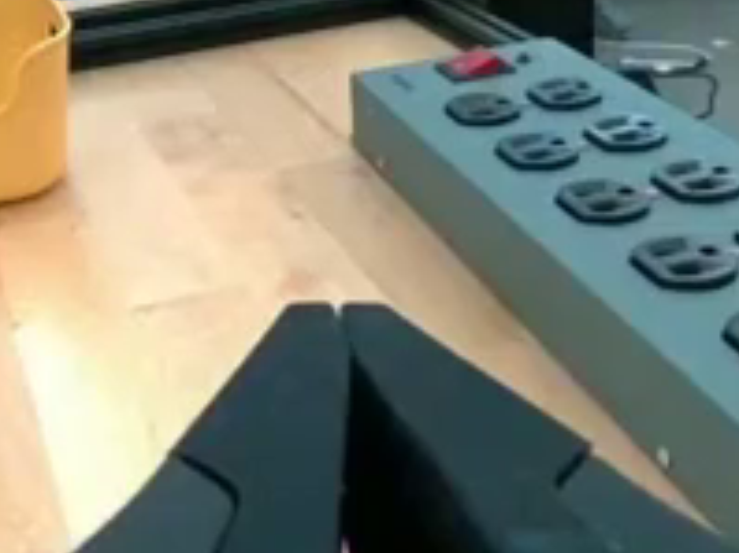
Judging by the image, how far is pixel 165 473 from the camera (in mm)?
73

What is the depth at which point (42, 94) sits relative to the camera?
0.530 meters

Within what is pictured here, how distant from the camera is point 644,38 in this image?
3.220 metres

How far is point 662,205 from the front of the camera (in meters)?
0.440

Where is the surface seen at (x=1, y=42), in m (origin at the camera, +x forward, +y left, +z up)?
(0.608, 0.194, 0.123)

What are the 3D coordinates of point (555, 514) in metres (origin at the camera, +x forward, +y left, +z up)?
(0.070, -0.010, -0.013)

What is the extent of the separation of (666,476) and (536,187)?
129 mm

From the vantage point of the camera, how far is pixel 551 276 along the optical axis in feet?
1.371

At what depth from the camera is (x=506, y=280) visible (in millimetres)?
452

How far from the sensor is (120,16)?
2.500 ft

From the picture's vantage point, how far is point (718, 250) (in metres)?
0.403

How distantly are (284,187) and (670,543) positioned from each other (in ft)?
1.643

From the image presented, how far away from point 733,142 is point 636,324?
0.451 feet

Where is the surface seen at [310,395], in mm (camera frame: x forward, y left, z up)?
(86, 4, -8)

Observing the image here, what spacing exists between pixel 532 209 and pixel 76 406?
176mm

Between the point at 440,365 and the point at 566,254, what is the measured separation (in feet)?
1.068

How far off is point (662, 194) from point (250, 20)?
38.7 cm

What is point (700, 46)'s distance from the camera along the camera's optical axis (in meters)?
3.142
